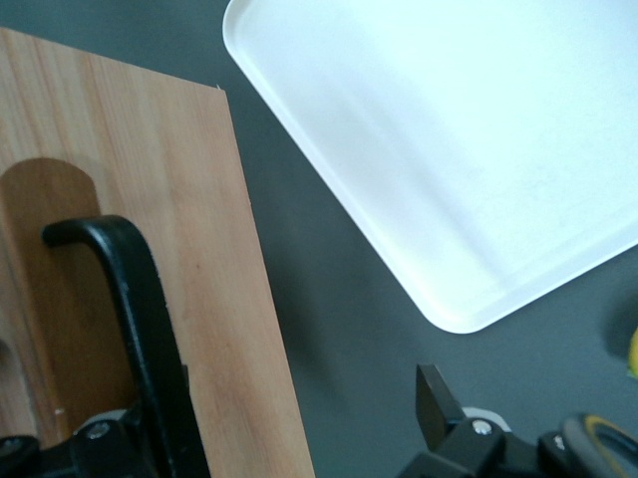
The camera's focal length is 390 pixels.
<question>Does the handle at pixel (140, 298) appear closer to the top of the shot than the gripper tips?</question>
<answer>Yes.</answer>
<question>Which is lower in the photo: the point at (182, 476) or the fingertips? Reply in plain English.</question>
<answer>In the photo, the point at (182, 476) appears lower than the fingertips.</answer>
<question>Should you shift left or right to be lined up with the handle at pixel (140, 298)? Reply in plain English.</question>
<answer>Measured against the claw, the handle at pixel (140, 298) lies left.</answer>
